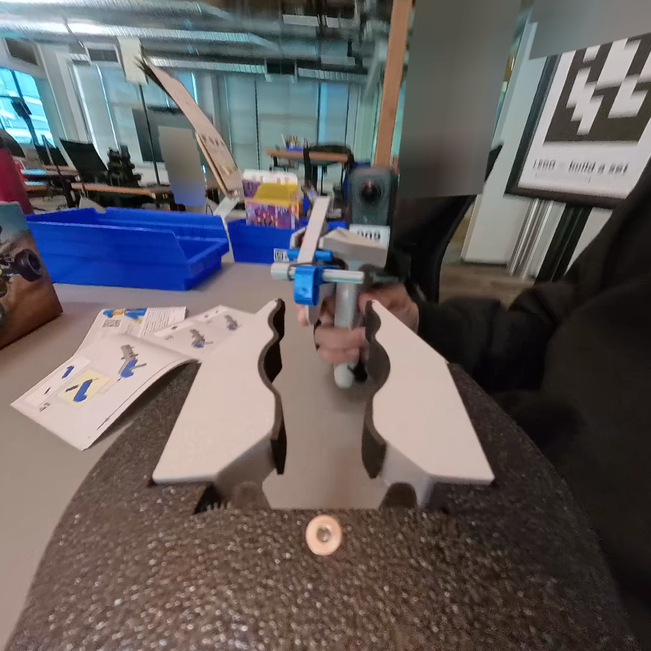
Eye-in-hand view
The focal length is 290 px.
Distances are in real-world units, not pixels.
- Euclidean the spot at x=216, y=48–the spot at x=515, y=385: 272.8 inches
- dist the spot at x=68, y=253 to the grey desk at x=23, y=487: 16.7 inches
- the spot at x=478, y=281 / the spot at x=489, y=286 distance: 6.7 inches
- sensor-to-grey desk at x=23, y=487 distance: 7.4 inches
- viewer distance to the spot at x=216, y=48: 198.1 inches
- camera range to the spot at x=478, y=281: 130.7 inches
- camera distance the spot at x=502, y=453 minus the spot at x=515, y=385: -9.3 inches
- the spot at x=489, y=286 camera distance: 125.0 inches
